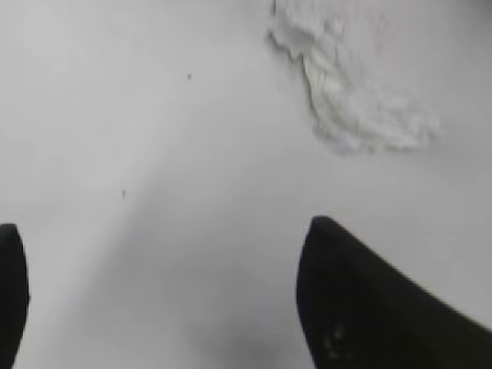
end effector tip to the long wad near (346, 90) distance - 6.7 inches
